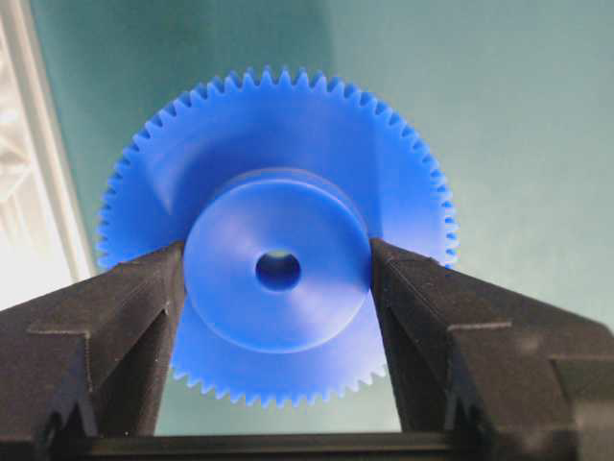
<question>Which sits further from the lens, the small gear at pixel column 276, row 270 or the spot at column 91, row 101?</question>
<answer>spot at column 91, row 101</answer>
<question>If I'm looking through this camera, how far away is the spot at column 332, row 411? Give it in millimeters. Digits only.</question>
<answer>296</answer>
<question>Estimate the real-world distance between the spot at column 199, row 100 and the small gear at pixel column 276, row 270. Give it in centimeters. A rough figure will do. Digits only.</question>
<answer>5</answer>
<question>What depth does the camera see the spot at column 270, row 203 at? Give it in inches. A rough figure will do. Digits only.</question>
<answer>6</answer>
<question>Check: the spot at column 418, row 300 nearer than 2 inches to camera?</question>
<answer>no</answer>
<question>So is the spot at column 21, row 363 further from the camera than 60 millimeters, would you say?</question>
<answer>yes</answer>
